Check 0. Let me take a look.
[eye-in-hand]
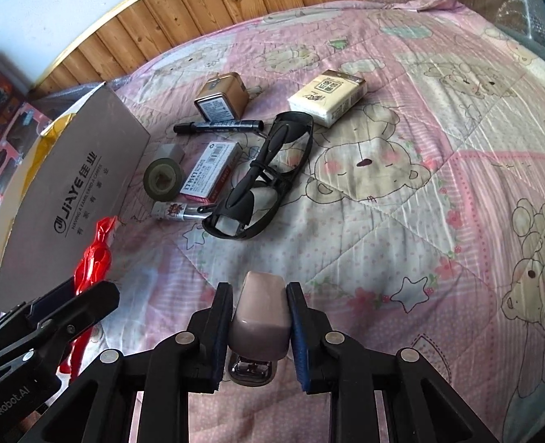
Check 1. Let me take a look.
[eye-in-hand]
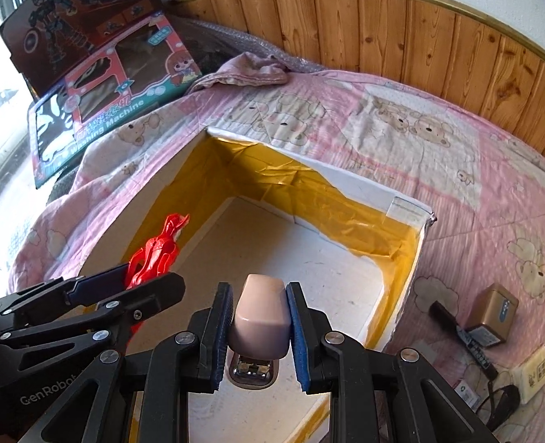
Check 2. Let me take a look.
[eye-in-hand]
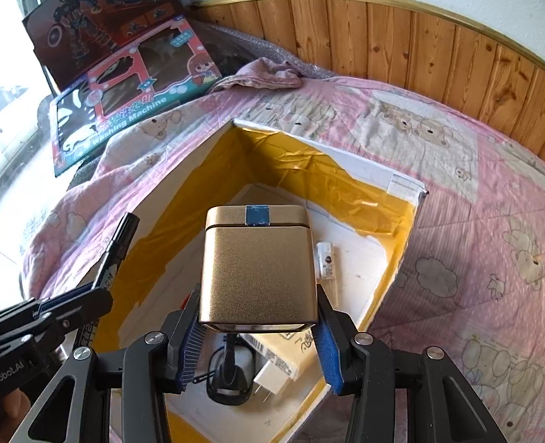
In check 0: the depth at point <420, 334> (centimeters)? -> 13 centimetres.
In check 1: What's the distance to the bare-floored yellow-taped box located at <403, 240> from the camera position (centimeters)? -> 20 centimetres.
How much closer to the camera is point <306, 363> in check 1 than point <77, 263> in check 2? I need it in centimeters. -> 27 centimetres.
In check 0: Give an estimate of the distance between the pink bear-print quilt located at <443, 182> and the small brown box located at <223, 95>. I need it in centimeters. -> 24 centimetres.
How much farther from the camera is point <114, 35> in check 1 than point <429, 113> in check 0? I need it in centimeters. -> 22 centimetres.
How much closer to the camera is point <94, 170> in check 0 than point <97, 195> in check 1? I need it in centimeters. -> 14 centimetres.
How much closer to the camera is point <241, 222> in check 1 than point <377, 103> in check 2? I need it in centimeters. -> 14 centimetres.
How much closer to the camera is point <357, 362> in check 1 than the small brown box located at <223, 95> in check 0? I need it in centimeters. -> 19 centimetres.
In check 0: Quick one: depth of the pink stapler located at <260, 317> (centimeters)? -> 9 centimetres.
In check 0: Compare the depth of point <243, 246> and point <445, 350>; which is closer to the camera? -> Point <445, 350>.
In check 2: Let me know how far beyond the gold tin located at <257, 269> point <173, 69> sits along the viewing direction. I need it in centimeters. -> 40 centimetres.
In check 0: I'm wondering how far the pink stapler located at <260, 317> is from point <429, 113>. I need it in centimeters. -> 26 centimetres.
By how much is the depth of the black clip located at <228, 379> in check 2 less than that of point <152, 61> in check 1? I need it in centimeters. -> 23 centimetres.
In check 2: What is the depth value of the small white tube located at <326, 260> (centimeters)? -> 28 centimetres.
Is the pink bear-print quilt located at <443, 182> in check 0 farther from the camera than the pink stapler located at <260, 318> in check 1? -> Yes.
